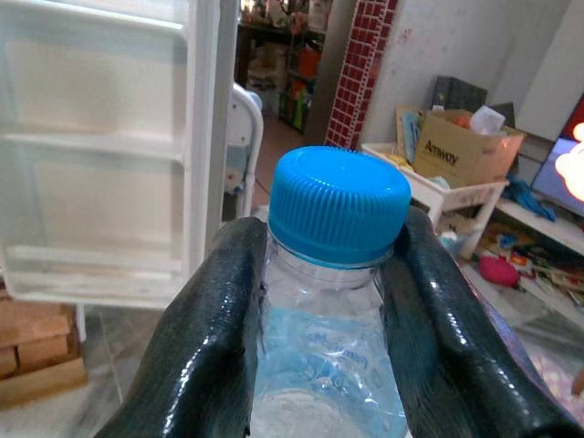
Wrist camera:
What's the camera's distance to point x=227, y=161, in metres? 0.889 metres
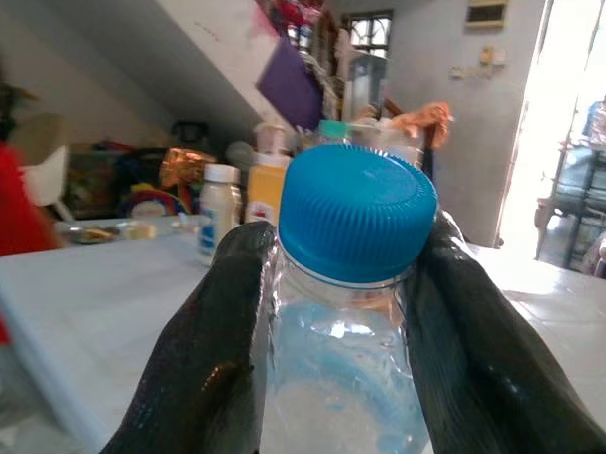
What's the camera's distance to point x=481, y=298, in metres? 0.064 metres
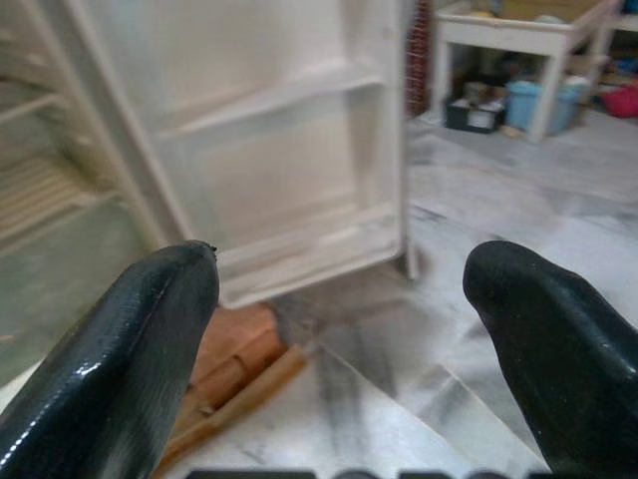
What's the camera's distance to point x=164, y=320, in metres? 0.070 metres
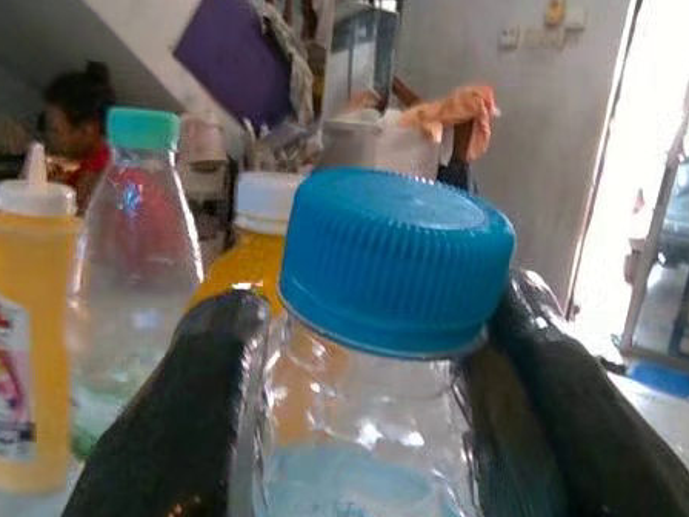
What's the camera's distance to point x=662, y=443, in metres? 0.065 metres
